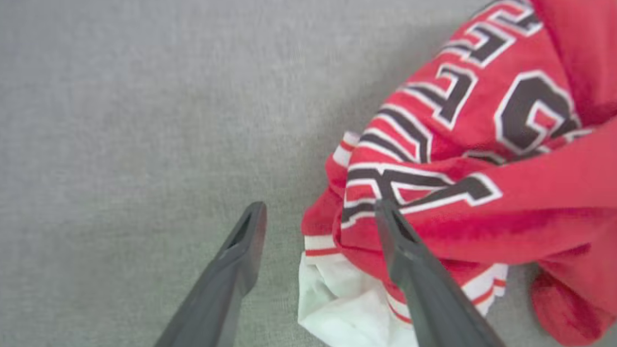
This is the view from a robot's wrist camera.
Point (x=278, y=110): less than 40 cm from camera? (Y/N)

Y.

Point (x=380, y=121): less than 22 cm from camera? (Y/N)

Y.

Point (x=159, y=140): less than 30 cm from camera? (Y/N)

Y.

Point (x=226, y=329): less than 3.4 cm from camera? (Y/N)

N.

